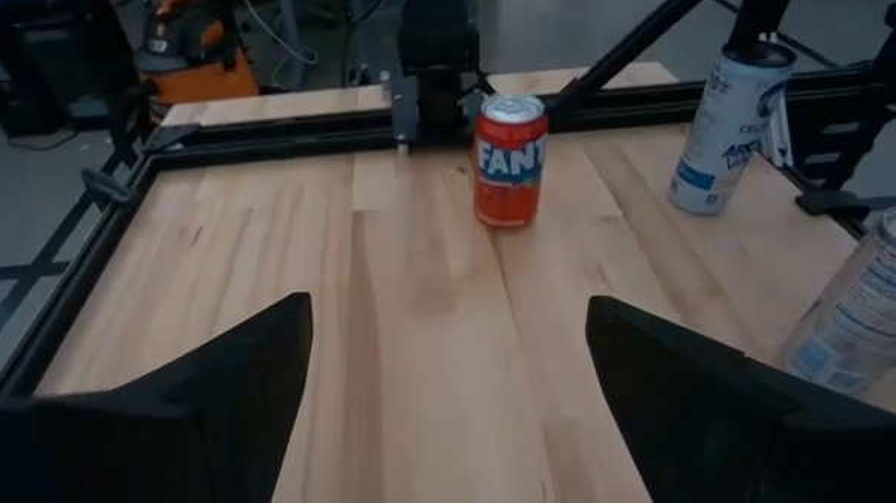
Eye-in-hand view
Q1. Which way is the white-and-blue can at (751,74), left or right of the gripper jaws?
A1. right

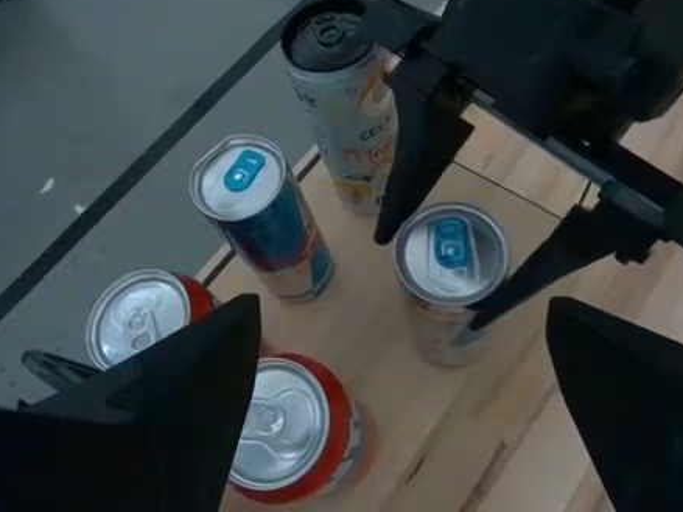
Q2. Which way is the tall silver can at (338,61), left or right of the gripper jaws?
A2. left

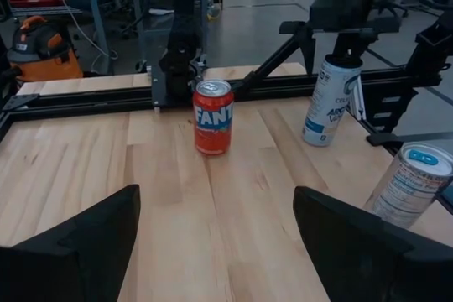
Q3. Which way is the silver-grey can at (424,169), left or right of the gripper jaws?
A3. right

